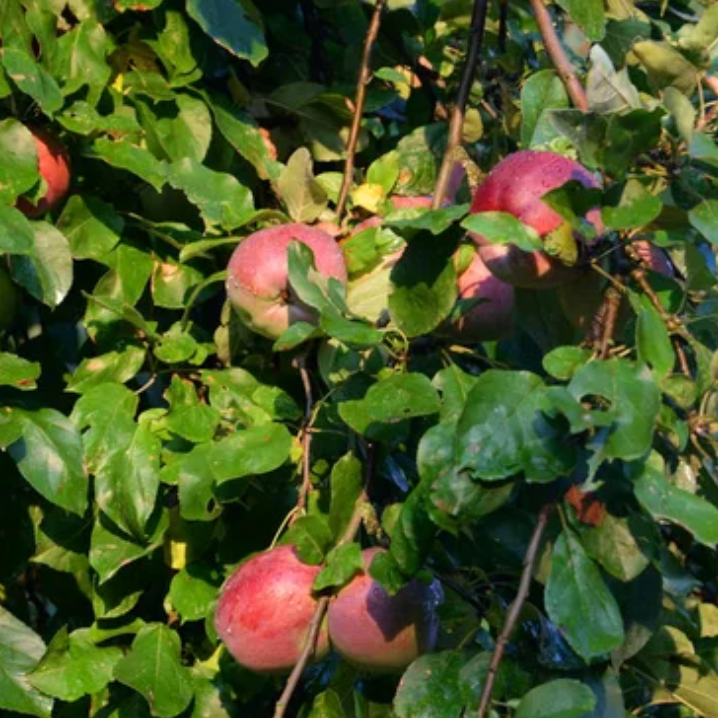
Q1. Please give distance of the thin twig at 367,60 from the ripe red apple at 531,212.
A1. 11.4 inches

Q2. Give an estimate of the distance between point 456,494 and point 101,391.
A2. 11.3 inches

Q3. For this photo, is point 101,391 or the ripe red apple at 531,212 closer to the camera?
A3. the ripe red apple at 531,212

